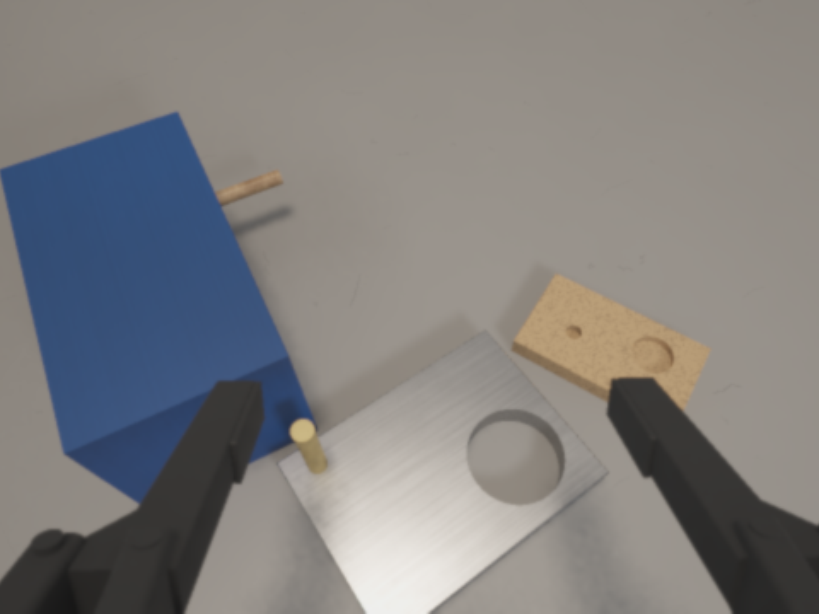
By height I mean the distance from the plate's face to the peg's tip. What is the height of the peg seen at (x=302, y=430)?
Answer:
3.7 cm
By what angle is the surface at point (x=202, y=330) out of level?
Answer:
0°
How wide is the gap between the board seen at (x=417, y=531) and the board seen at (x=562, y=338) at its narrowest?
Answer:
0.8 cm
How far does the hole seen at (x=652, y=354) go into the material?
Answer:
0.4 cm
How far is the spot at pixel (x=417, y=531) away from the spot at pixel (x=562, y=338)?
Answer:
10.1 cm
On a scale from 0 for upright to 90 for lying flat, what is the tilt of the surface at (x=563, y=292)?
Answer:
90°
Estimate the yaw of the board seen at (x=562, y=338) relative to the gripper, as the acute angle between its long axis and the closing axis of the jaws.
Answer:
34°
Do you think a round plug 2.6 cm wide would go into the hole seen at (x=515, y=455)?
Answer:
yep
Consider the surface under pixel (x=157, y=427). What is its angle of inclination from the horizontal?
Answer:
90°
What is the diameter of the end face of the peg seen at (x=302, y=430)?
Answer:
0.8 cm
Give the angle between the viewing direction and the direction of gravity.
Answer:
31°
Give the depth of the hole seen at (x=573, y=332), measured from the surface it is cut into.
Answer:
0.4 cm
